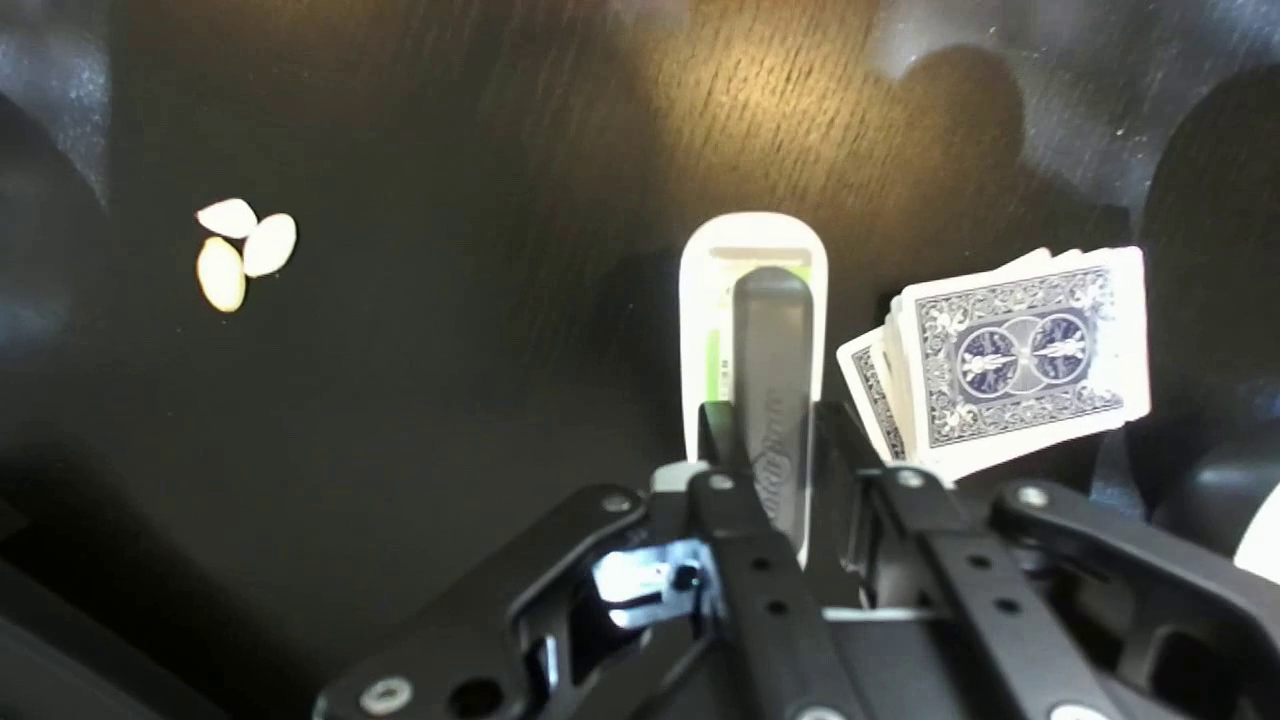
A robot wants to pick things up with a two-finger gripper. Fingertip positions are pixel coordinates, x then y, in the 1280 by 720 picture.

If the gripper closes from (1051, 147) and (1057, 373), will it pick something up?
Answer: No

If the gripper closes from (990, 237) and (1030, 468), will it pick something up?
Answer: Yes

